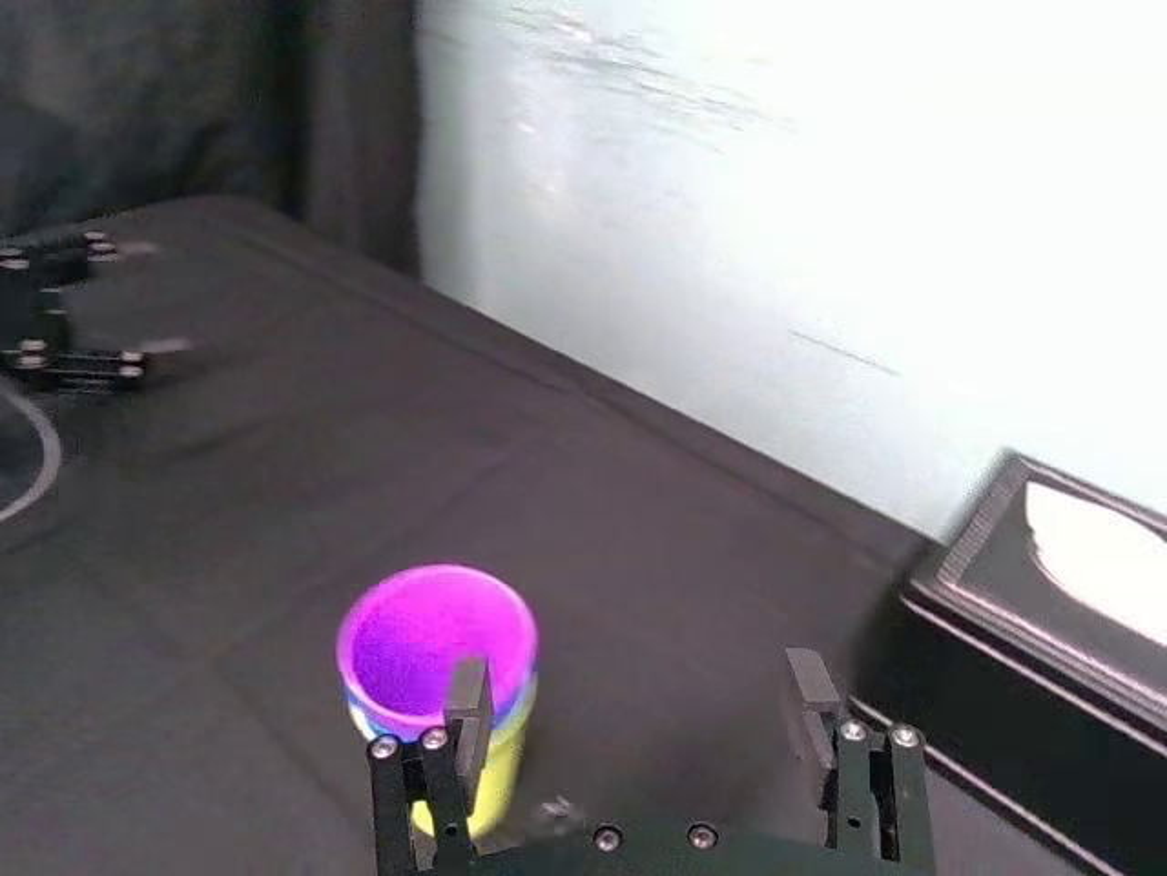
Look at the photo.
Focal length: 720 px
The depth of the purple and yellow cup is 272 mm.
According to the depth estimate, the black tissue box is 268 mm from the camera.
